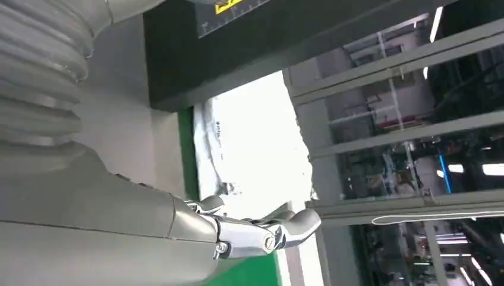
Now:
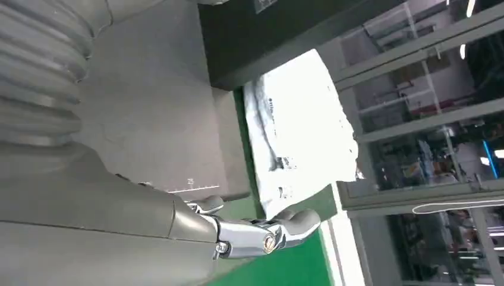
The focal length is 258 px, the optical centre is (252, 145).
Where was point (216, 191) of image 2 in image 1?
hidden
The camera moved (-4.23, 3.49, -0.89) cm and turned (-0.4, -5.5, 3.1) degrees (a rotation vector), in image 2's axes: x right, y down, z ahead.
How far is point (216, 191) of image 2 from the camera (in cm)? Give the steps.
Match in image 1: hidden, so can't triangulate
Depth by eye ≈ 30.1 cm
